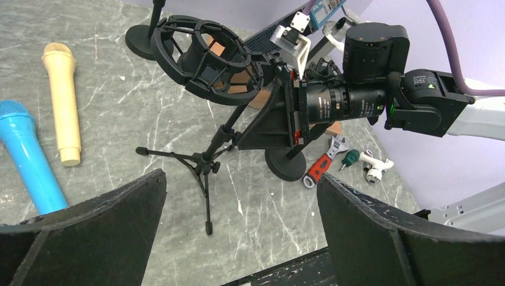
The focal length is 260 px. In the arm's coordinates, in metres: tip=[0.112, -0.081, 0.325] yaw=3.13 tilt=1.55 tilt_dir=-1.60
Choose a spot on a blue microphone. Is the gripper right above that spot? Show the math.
Blue microphone: at (18, 137)
Spot straight below the gripper: (149, 273)
Offset right in the image: about -0.221 m
Offset up in the image: about 0.146 m
Image right, in the arm's axes = (cos(yaw), sin(yaw)) = (cos(3.13), sin(3.13)) = (-1.000, 0.012)
Image up, in the arm's axes = (-sin(yaw), cos(yaw)) = (-0.012, -1.000)
Move = offset right * image right + offset up * image up = -0.221 * (-1.000, 0.012) + 0.146 * (-0.012, -1.000) = (0.219, -0.149) m
New position = tip + move = (0.112, -0.081) + (0.219, -0.149) = (0.331, -0.230) m
Distance to move = sqrt(0.219^2 + (-0.149)^2) = 0.265 m
Lined up (within 0.02 m)? 0.265 >= 0.02, so no
